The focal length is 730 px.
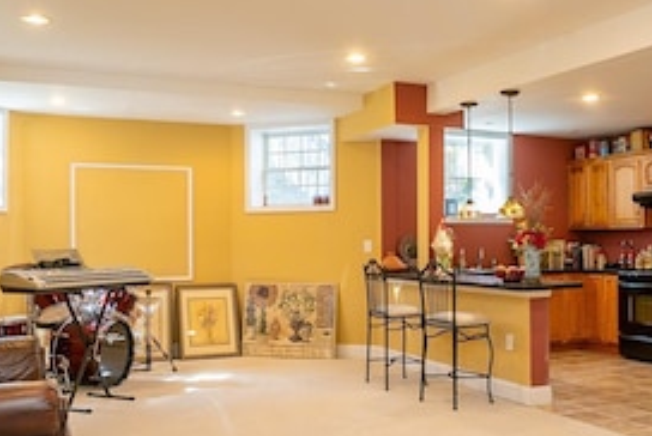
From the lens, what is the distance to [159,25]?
5.00m

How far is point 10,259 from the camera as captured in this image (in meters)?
7.25

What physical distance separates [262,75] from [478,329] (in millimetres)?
2870

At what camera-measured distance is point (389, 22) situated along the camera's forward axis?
483 centimetres

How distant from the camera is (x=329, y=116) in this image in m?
7.59

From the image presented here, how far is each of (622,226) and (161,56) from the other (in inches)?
217

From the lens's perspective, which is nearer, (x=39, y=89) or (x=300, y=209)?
(x=39, y=89)

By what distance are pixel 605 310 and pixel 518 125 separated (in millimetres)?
2356

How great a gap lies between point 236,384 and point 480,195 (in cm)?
376

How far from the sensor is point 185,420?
5.15m

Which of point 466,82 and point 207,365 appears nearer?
point 466,82

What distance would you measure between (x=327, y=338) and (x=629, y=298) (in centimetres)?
329

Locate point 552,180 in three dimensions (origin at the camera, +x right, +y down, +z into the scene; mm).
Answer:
(2866, -461, 8924)

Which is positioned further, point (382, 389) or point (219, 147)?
point (219, 147)

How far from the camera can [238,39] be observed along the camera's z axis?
532cm

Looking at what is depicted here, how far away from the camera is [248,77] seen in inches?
257

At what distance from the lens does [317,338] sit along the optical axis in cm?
777

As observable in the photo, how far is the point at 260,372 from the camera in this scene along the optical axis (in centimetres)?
696

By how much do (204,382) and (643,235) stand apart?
210 inches

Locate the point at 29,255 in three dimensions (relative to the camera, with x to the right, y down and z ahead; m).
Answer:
(-2.91, 0.38, 7.53)

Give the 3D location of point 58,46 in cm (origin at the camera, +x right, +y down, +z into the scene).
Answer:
(-195, -126, 562)
